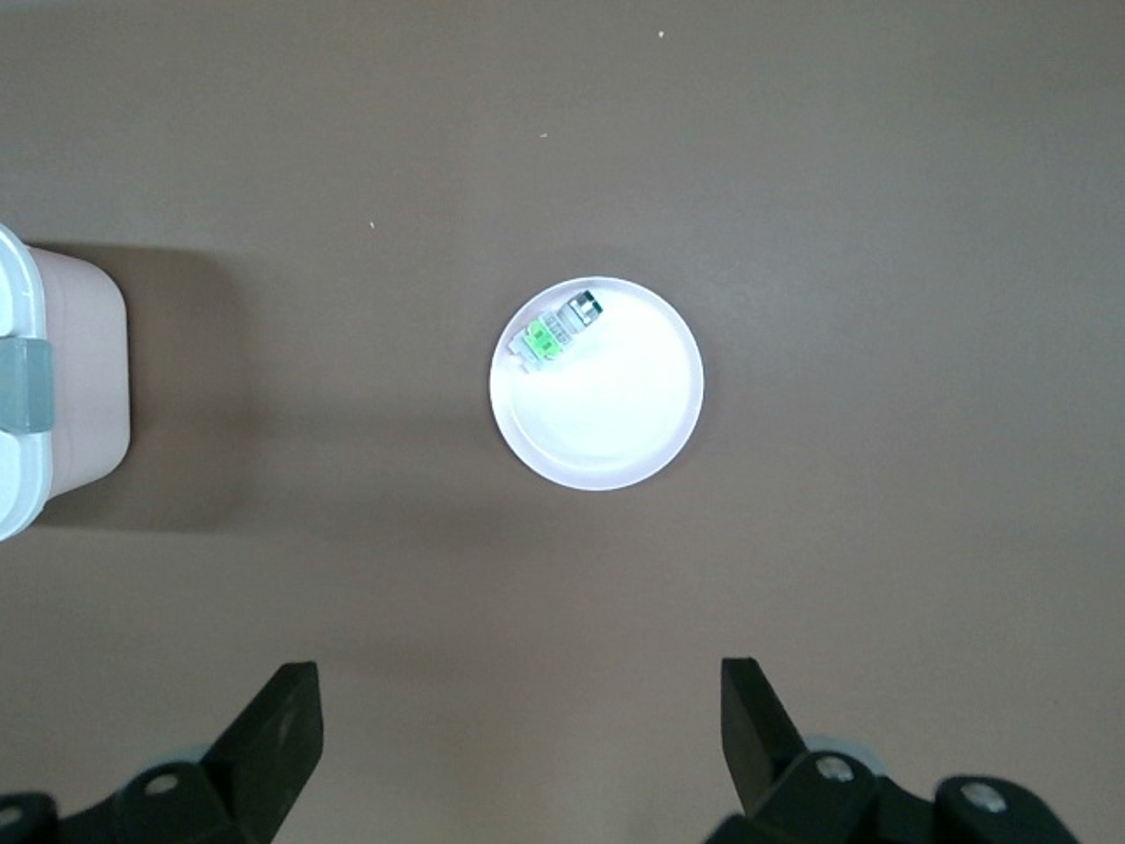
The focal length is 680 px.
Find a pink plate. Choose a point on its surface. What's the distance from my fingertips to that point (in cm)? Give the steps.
Where the fingertips would meet: at (521, 672), depth ≈ 16.4 cm
Pink plate: at (617, 429), depth ≈ 60.5 cm
Forward = object depth - fingertip depth = 60.5 - 16.4 = 44.1 cm
Right of the fingertips ≈ 5.6 cm
Down from the fingertips ≈ -5.5 cm
Distance = √(forward² + right² + down²) = √(44.1² + 5.6² + (-5.5)²) = 44.8 cm
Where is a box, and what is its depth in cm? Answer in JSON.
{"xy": [55, 385], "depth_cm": 49.4}
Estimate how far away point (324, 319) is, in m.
0.602
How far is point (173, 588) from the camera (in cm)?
63.4
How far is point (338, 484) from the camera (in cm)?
61.9
